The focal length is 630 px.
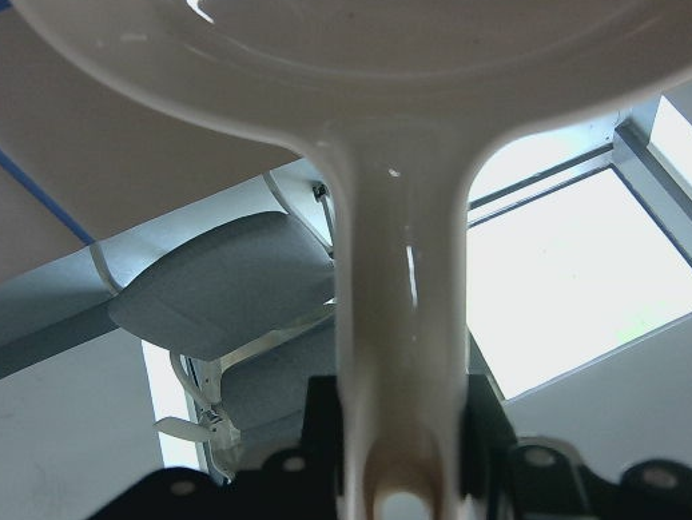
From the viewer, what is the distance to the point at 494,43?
0.584 feet

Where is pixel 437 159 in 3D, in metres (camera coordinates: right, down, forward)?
(0.021, -0.023, 0.142)

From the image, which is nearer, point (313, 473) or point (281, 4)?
point (313, 473)

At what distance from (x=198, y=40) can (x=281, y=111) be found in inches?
1.63

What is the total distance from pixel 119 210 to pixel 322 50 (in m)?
0.447

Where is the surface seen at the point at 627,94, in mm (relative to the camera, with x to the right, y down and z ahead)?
(62, -37, 136)

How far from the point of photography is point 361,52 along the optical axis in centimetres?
18.2

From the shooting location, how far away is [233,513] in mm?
101

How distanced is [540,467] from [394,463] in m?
0.039

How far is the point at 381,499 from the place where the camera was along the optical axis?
13.9cm

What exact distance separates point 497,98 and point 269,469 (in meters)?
0.106

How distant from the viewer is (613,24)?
171mm

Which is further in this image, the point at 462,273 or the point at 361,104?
the point at 361,104

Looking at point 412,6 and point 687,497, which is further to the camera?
point 412,6

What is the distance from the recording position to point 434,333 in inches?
5.40

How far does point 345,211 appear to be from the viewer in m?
0.143

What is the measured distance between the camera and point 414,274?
5.44 inches

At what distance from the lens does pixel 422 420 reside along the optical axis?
5.40 inches

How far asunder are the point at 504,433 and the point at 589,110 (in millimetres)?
73

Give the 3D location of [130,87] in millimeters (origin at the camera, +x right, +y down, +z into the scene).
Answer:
(-49, -39, 142)

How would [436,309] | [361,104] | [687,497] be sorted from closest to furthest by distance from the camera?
1. [687,497]
2. [436,309]
3. [361,104]

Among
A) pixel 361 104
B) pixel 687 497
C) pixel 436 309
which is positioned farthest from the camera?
pixel 361 104

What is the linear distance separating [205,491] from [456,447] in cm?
5.7
